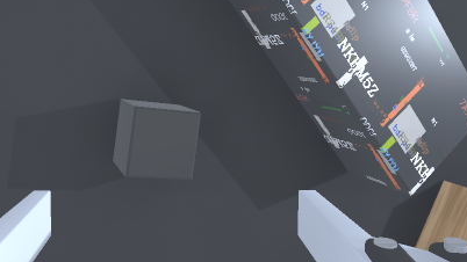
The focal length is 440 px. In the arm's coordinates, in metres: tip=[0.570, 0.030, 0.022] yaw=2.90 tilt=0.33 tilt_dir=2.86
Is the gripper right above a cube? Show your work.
Cube: at (156, 140)
Going straight down, the gripper lands at: (136, 171)
Gap right in the picture ≈ 0.008 m
Gap up in the picture ≈ 0.012 m
Picture right, in the arm's axes = (cos(yaw), sin(yaw)) = (cos(2.90), sin(2.90)) = (-0.971, 0.239)
Picture up, in the arm's axes = (-sin(yaw), cos(yaw)) = (-0.239, -0.971)
Move = gap right × picture right + gap up × picture up = 0.008 × (-0.971, 0.239) + 0.012 × (-0.239, -0.971) = (-0.011, -0.010) m
Goal = tip + move = (0.570, 0.030) + (-0.011, -0.010) = (0.559, 0.020) m
Distance to move = √((-0.011)² + (-0.010)²) = 0.015 m
Lined up (within 0.02 m)? 0.015 < 0.02, so yes
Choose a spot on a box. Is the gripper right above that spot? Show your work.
Box: at (344, 21)
Going straight down, the gripper lands at: (136, 171)
Gap right in the picture ≈ 0.092 m
Gap up in the picture ≈ 0.064 m
Picture right, in the arm's axes = (cos(yaw), sin(yaw)) = (cos(2.90), sin(2.90)) = (-0.971, 0.239)
Picture up, in the arm's axes = (-sin(yaw), cos(yaw)) = (-0.239, -0.971)
Move = gap right × picture right + gap up × picture up = 0.092 × (-0.971, 0.239) + 0.064 × (-0.239, -0.971) = (-0.105, -0.040) m
Goal = tip + move = (0.570, 0.030) + (-0.105, -0.040) = (0.465, -0.010) m
Distance to move = √((-0.105)² + (-0.040)²) = 0.112 m
Lined up (within 0.02 m)? 0.112 ≥ 0.02, so no
